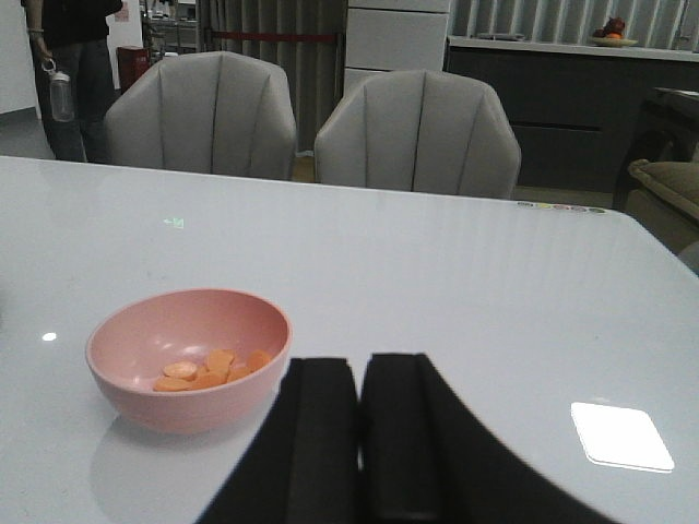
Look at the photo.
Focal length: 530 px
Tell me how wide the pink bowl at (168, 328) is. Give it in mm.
about 126 mm
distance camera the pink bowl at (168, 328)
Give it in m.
about 0.41 m
